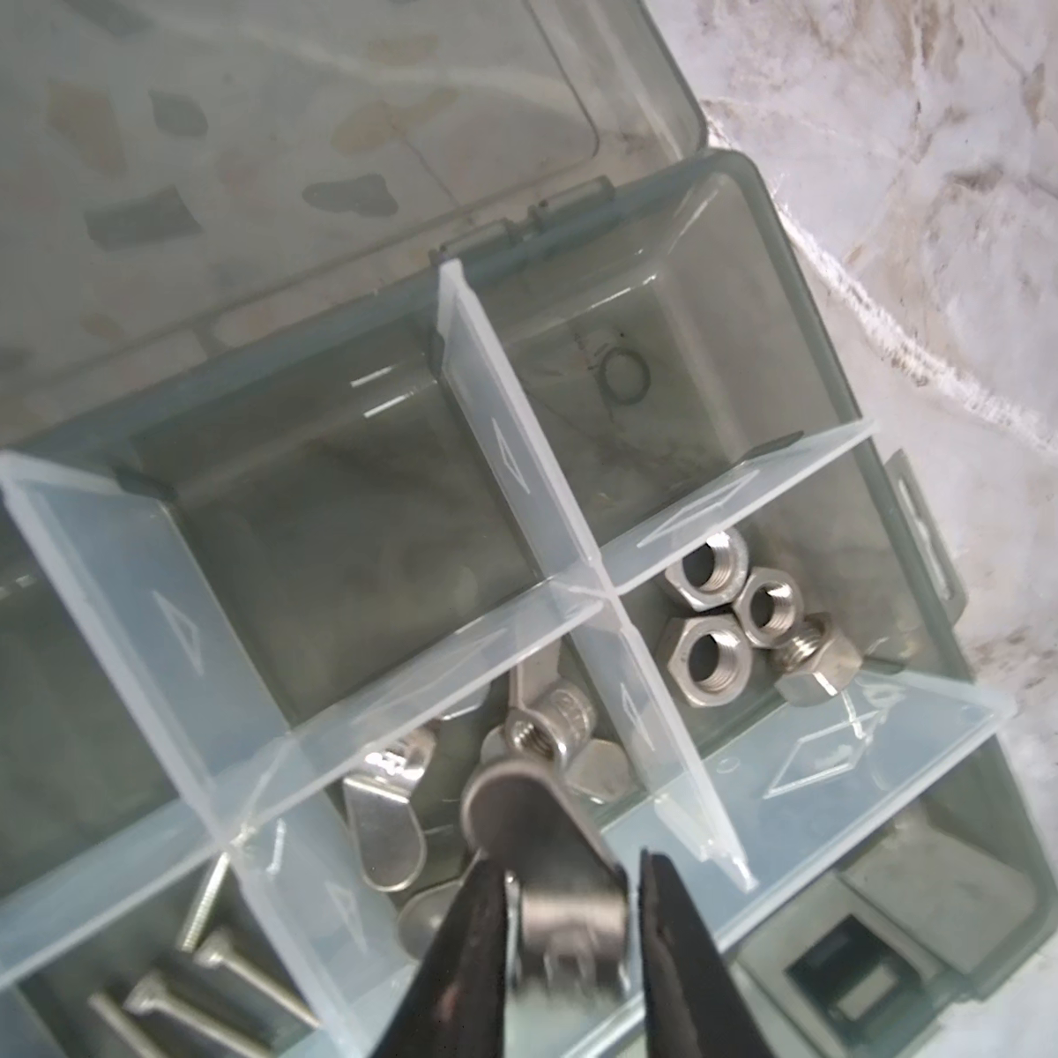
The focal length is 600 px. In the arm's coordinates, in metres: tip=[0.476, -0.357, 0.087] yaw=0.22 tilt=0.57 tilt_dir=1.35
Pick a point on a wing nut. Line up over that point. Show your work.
Wing nut: at (570, 915)
Spot straight below the gripper: (572, 900)
Offset right in the image ≈ -0.002 m
Offset up in the image ≈ 0.000 m
Image right, in the arm's axes = (cos(yaw), sin(yaw)) = (cos(0.22), sin(0.22)) = (0.976, 0.218)
Image up, in the arm's axes = (-sin(yaw), cos(yaw)) = (-0.218, 0.976)
Move = offset right × image right + offset up × image up = -0.002 × (0.976, 0.218) + 0.000 × (-0.218, 0.976) = (-0.002, 0.000) m
New position = tip + move = (0.476, -0.357) + (-0.002, 0.000) = (0.474, -0.357) m
Distance to move = √((-0.002)² + 0.000²) = 0.002 m
Lined up before the move (within 0.02 m)? 0.002 < 0.02, so yes
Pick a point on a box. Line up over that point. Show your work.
Box: at (822, 367)
Spot straight below the gripper: (572, 900)
Offset right in the image ≈ 0.068 m
Offset up in the image ≈ 0.093 m
Image right, in the arm's axes = (cos(yaw), sin(yaw)) = (cos(0.22), sin(0.22)) = (0.976, 0.218)
Image up, in the arm's axes = (-sin(yaw), cos(yaw)) = (-0.218, 0.976)
Move = offset right × image right + offset up × image up = 0.068 × (0.976, 0.218) + 0.093 × (-0.218, 0.976) = (0.046, 0.106) m
New position = tip + move = (0.476, -0.357) + (0.046, 0.106) = (0.522, -0.251) m
Distance to move = √(0.046² + 0.106²) = 0.116 m
Lined up before the move (within 0.02 m)? 0.116 ≥ 0.02, so no
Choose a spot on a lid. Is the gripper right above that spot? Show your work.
Lid: at (108, 183)
Spot straight below the gripper: (572, 900)
Offset right in the image ≈ -0.094 m
Offset up in the image ≈ 0.137 m
Image right, in the arm's axes = (cos(yaw), sin(yaw)) = (cos(0.22), sin(0.22)) = (0.976, 0.218)
Image up, in the arm's axes = (-sin(yaw), cos(yaw)) = (-0.218, 0.976)
Move = offset right × image right + offset up × image up = -0.094 × (0.976, 0.218) + 0.137 × (-0.218, 0.976) = (-0.122, 0.113) m
New position = tip + move = (0.476, -0.357) + (-0.122, 0.113) = (0.354, -0.244) m
Distance to move = √((-0.122)² + 0.113²) = 0.166 m
Lined up (within 0.02 m)? 0.166 ≥ 0.02, so no
